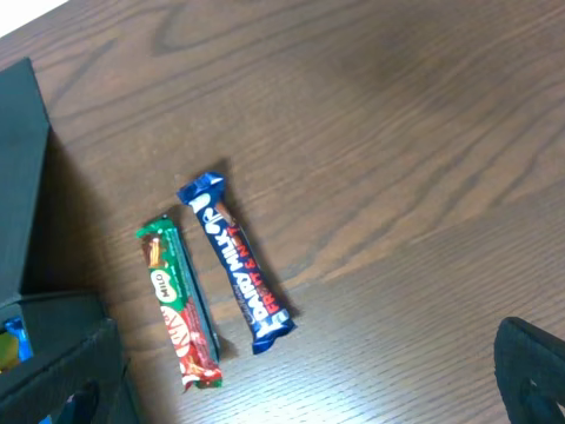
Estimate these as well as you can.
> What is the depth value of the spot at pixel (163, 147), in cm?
35 centimeters
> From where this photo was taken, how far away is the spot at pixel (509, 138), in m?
0.29 meters
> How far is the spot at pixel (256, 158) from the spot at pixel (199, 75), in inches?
4 inches
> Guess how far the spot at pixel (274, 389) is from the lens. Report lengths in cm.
30 centimeters
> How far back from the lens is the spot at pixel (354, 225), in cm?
31 centimeters
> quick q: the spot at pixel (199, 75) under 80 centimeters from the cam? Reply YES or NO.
YES
